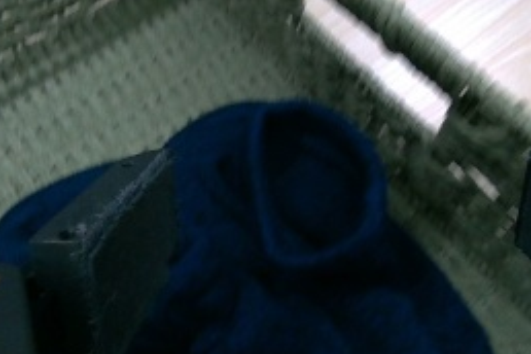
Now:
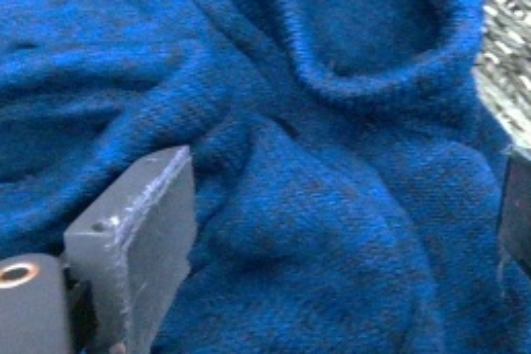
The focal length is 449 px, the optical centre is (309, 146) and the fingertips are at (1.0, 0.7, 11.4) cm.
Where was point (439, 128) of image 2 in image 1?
[369, 281]
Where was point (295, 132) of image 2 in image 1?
[269, 285]
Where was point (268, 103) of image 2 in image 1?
[252, 261]
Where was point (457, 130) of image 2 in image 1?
[384, 281]
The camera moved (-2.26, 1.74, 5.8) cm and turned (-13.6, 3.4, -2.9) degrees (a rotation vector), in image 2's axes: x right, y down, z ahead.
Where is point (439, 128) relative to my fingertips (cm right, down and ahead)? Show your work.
Same point in image 1: (369, 281)
Lens distortion: small
Corrected for the turn = (369, 281) rotated by (13.6, -3.4, 2.9) degrees = (336, 172)
Disparity in x = 336 - 439 = -103 px
Pixels from centre = 336 - 309 = 27 px
Depth = (focal length * move right - pixels from centre * move ahead) / disparity = (449 * (-2.26) - 27 * 5.8) / (-103) = (-1014.74 - 156.6) / (-103) = -1171.34 / (-103) = 11.4 cm
Right of the camera = (x - centre x) * depth / focal length = (439 - 309) * 11.4 / 449 = 3.3 cm
Down from the camera = (y - centre y) * depth / focal length = (128 - 146) * 11.4 / 449 = -0.5 cm
Offset = (right, down, depth) - fingertips = (3.3, -0.5, 11.4) - (1.0, 0.7, 11.4) = (2.3, -1.2, 0.0) cm
If I closed now, would that point be between the fingertips? maybe
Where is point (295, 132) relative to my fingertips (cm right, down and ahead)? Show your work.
Same point in image 1: (269, 285)
Lens distortion: small
Corrected for the turn = (269, 285) rotated by (13.6, -3.4, 2.9) degrees = (240, 172)
Disparity in x = 240 - 295 = -55 px
Pixels from centre = 240 - 309 = -69 px
Depth = (focal length * move right - pixels from centre * move ahead) / disparity = (449 * (-2.26) - (-69) * 5.8) / (-55) = (-1014.74 - (-400.2)) / (-55) = -614.54 / (-55) = 11.2 cm
Right of the camera = (x - centre x) * depth / focal length = (295 - 309) * 11.2 / 449 = -0.3 cm
Down from the camera = (y - centre y) * depth / focal length = (132 - 146) * 11.2 / 449 = -0.3 cm
Offset = (right, down, depth) - fingertips = (-0.3, -0.3, 11.2) - (1.0, 0.7, 11.4) = (-1.3, -1.0, -0.2) cm
If I closed now, would that point be between the fingertips? maybe
